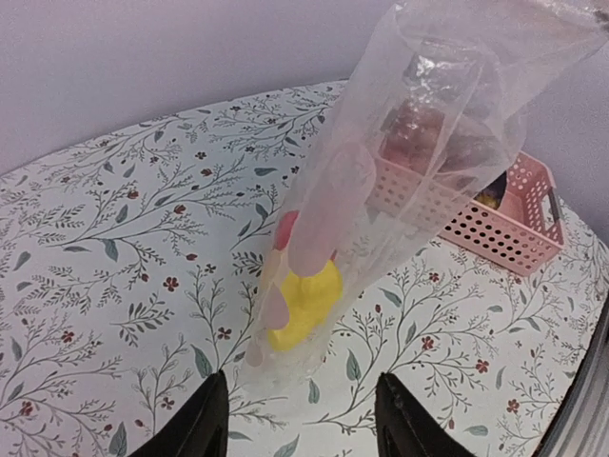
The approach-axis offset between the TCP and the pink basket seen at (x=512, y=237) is 0.25 metres.
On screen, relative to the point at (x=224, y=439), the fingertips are higher.
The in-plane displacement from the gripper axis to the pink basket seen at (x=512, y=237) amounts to 0.26 metres to the right and 0.08 metres down.
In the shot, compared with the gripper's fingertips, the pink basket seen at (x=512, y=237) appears higher.
